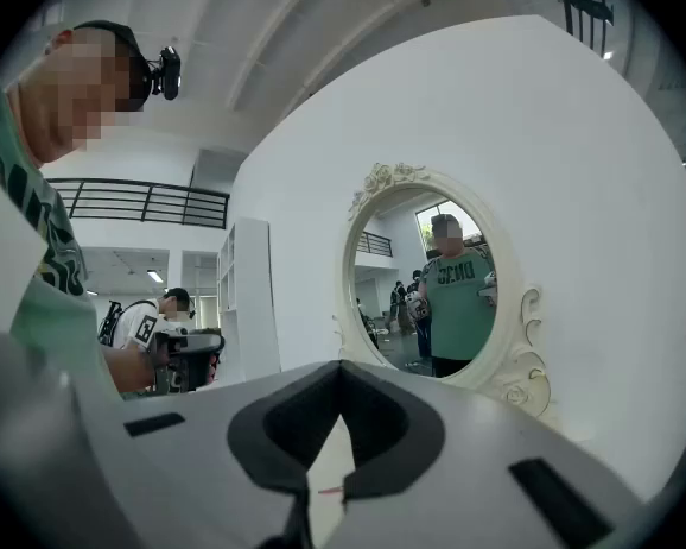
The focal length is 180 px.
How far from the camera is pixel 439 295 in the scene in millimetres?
448

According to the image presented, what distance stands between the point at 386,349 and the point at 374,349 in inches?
1.61

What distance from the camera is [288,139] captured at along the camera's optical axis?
110.8cm

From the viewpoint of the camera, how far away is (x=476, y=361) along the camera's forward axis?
1.095 ft

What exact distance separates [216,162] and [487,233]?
15.562ft

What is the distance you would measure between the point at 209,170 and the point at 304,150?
3.761 metres

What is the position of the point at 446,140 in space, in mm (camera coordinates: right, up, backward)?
(279, 358, -375)

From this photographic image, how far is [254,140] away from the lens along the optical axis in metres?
3.045

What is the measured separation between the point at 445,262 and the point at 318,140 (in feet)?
2.833

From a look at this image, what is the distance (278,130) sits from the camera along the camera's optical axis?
4.334ft

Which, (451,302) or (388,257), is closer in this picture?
(451,302)

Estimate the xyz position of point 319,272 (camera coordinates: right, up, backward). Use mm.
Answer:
(-98, 8, -753)

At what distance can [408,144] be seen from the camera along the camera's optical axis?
45.3cm

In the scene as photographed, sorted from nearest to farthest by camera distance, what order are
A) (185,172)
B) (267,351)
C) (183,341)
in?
1. (183,341)
2. (267,351)
3. (185,172)

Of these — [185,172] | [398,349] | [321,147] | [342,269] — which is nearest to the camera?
[398,349]

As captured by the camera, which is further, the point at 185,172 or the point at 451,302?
the point at 185,172

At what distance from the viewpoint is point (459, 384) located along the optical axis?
1.119 feet

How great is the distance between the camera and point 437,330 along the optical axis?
0.447m

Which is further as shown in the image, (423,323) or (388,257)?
(388,257)

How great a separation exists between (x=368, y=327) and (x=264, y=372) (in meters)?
0.829

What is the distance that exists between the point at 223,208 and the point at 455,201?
3847mm

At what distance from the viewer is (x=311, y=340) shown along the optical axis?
2.604 ft

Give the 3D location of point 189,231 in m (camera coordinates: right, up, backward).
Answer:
(-2.473, 0.702, -2.309)
